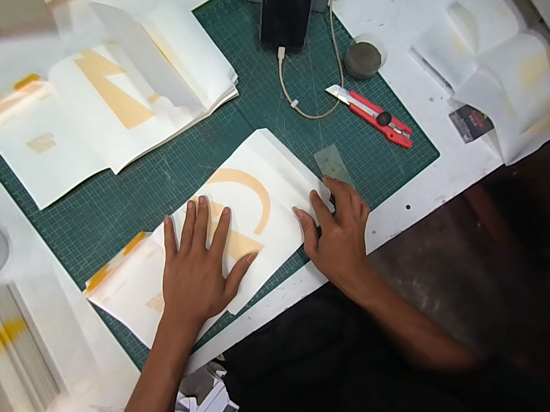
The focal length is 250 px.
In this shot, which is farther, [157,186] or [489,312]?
[489,312]

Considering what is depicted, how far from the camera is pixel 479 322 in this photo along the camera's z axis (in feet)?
3.633

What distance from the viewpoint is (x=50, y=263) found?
1.177ft

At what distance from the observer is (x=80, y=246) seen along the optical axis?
364 mm

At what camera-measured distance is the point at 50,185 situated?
1.179ft

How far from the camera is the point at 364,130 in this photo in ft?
1.386

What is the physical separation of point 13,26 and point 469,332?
1.697 m

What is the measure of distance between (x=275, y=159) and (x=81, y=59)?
32.5 centimetres

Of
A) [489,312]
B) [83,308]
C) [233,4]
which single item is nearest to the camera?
[83,308]

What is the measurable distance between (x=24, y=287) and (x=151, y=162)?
0.847ft

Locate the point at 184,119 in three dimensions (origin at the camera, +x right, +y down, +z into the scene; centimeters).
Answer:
(-14.0, -13.4, 38.1)

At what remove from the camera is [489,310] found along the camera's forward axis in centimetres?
111.3

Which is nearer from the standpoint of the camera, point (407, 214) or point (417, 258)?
point (407, 214)

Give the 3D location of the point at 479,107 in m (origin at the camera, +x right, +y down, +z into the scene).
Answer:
(0.362, -0.175, 0.434)

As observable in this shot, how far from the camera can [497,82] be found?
0.438 meters

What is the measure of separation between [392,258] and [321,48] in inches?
38.83

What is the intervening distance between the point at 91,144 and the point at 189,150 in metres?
0.141

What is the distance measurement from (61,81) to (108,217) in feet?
0.700

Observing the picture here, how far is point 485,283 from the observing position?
3.699ft

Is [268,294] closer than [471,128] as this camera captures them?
Yes

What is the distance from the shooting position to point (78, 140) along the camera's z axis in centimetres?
36.8

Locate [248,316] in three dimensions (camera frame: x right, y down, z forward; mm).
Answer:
(-41, 172, 383)

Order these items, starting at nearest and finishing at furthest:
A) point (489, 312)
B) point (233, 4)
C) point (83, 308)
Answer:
1. point (83, 308)
2. point (233, 4)
3. point (489, 312)
